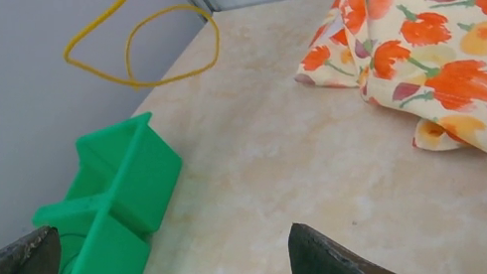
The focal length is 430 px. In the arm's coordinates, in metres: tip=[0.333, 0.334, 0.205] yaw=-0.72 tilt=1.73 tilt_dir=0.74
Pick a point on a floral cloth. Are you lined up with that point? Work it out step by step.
Floral cloth: pixel (462, 33)
Where the gripper would land if it went straight down: below the picture
Error right in the picture ~ 0.160 m
Error up in the picture ~ 0.183 m
Picture right, in the arm's axes = (cos(yaw), sin(yaw)) = (cos(-0.72), sin(-0.72)) = (0.752, -0.659)
Picture up, in the arm's axes = (-sin(yaw), cos(yaw)) = (0.659, 0.752)
Move = error right * picture right + error up * picture up = 0.160 * (0.752, -0.659) + 0.183 * (0.659, 0.752) = (0.241, 0.032) m
Target = tip + move = (0.333, 0.334) + (0.241, 0.032) = (0.574, 0.366) m
Distance to move = sqrt(0.241**2 + 0.032**2) = 0.243 m
Lined up (within 0.02 m)? 0.243 >= 0.02, so no
